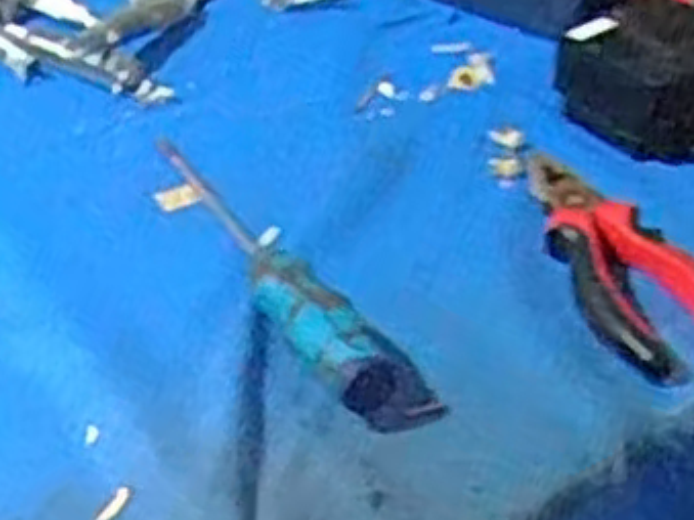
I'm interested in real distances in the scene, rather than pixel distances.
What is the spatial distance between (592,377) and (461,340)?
5.5 cm

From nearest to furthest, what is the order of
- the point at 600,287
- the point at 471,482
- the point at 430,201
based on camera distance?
the point at 471,482 < the point at 600,287 < the point at 430,201

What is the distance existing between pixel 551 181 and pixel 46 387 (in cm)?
25.0

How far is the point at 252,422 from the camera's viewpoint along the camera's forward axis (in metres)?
0.52

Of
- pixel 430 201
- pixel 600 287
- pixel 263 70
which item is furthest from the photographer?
pixel 263 70

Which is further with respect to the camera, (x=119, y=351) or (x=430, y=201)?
(x=430, y=201)

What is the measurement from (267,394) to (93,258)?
0.14 metres

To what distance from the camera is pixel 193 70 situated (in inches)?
29.15

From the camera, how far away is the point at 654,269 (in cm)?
56.6

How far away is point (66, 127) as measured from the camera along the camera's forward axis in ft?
2.34

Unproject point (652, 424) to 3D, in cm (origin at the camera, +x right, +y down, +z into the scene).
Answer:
(11.8, 6.4, 50.9)

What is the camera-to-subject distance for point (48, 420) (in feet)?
1.73

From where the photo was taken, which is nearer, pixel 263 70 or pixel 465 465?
pixel 465 465

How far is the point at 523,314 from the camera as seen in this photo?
0.55 m

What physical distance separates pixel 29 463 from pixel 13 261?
13.9cm

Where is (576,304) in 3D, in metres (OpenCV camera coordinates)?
(0.097, 0.019, 0.554)

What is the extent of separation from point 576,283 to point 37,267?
25.1cm

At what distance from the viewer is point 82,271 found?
0.61 meters

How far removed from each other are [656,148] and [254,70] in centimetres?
22.6

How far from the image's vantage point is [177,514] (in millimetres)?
475

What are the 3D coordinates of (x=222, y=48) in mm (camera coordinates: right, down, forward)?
(-74, -125, 764)

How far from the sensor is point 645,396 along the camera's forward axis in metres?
0.52

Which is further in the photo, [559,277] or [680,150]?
[680,150]
